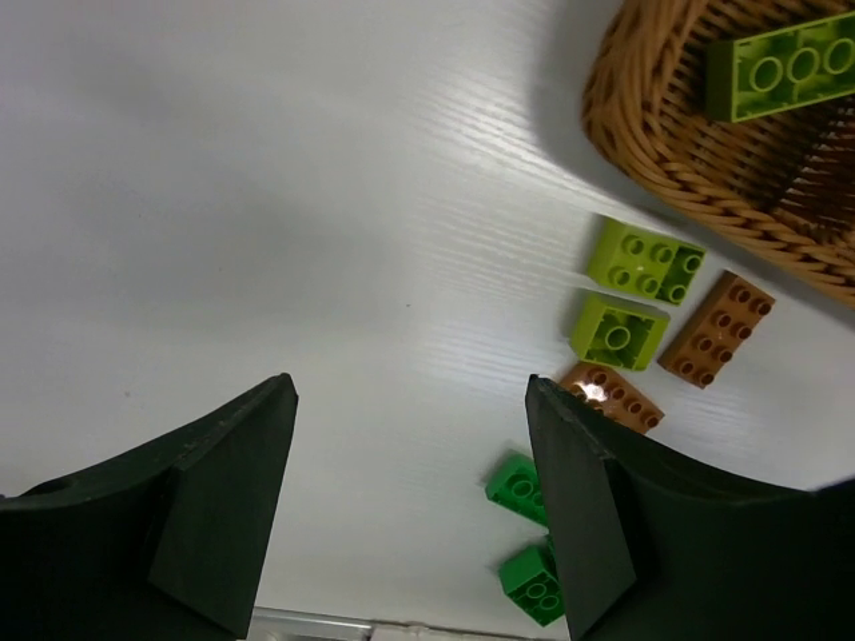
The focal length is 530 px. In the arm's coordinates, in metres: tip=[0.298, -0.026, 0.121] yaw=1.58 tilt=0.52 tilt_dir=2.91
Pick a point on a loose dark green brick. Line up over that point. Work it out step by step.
Loose dark green brick: at (517, 485)
Spot straight below the gripper: (384, 274)
Error right in the image ≈ 0.073 m
Error up in the image ≈ -0.132 m
Image right, in the arm's axes = (cos(yaw), sin(yaw)) = (cos(1.58), sin(1.58)) = (-0.009, 1.000)
Image up, in the arm's axes = (-sin(yaw), cos(yaw)) = (-1.000, -0.009)
Move = error right × image right + error up × image up = 0.073 × (-0.009, 1.000) + (-0.132) × (-1.000, -0.009) = (0.131, 0.074) m
Target = tip + move = (0.298, -0.026) + (0.131, 0.074) = (0.429, 0.048) m
Length of the move = √(0.131² + 0.074²) = 0.150 m
Already lined up (within 0.02 m)? 0.150 ≥ 0.02, so no
